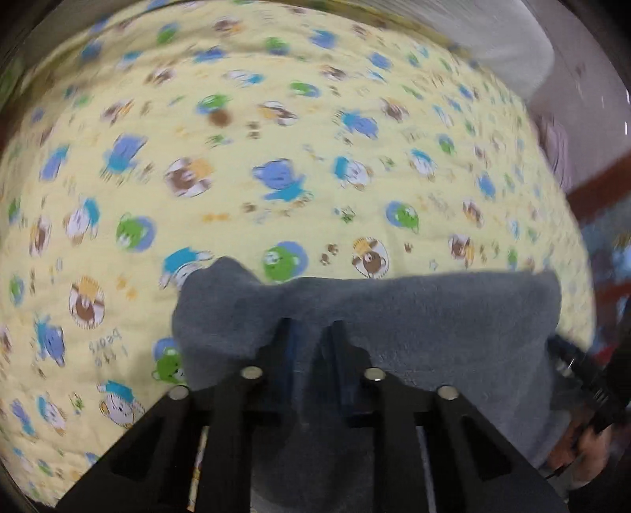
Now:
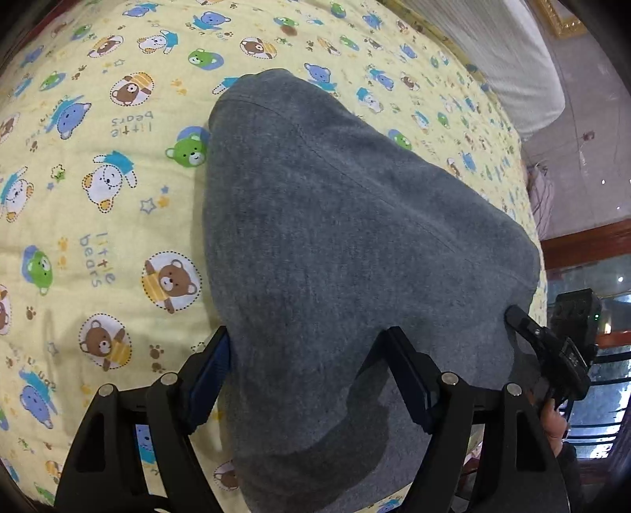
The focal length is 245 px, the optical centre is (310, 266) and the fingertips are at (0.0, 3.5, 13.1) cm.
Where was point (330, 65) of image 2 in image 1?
[288, 148]
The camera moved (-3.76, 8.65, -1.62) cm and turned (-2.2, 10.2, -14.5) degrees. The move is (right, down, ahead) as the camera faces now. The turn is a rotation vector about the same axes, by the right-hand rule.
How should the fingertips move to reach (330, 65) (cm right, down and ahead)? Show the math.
Same point in image 1: (288, 148)
Lens distortion: too large to triangulate
Estimated depth ≈ 16.4 cm
Right of the camera ≈ 1.8 cm
Down from the camera ≈ -18.1 cm
From the fingertips = (right, down, depth) - fingertips = (1.8, -18.1, 16.4) - (0.0, 3.5, 13.1) = (1.8, -21.6, 3.3) cm
Between the fingers? no
